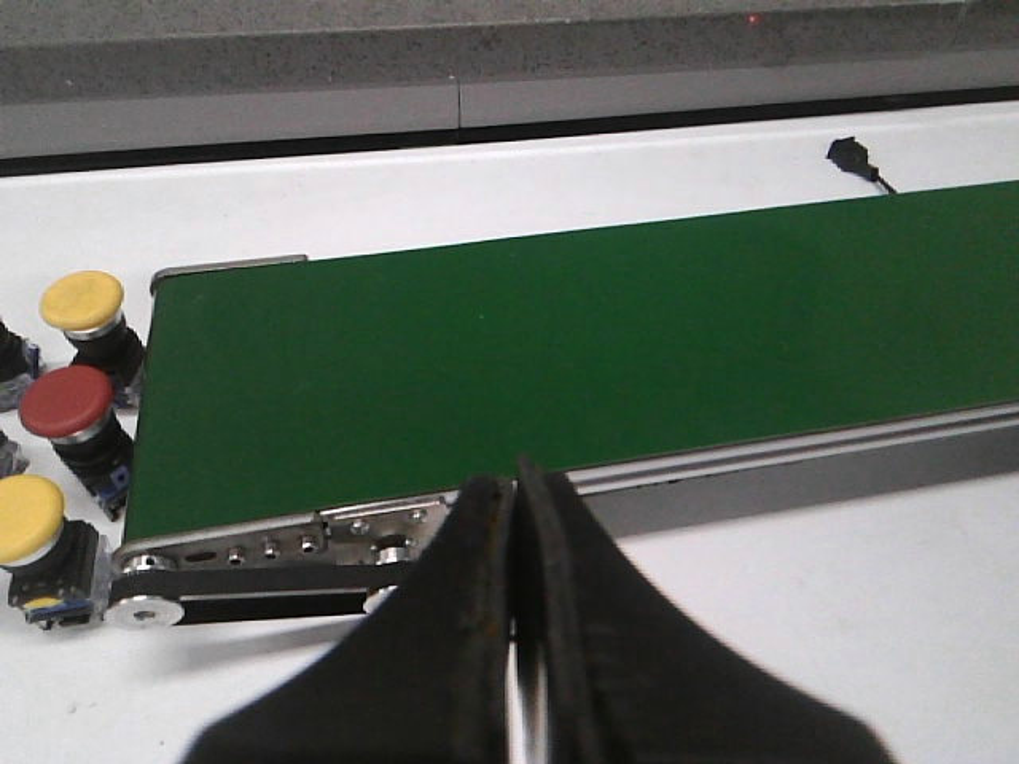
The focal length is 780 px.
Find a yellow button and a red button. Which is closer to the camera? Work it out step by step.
Yellow button: at (83, 301), depth: about 38.5 cm
Red button: at (66, 401), depth: about 34.6 cm
Comparison: 34.6 < 38.5
Answer: red button
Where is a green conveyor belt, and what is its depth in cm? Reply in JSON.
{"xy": [347, 381], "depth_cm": 36.6}
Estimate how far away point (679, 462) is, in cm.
34.7
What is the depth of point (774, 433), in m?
0.354
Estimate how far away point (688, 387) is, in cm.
36.9
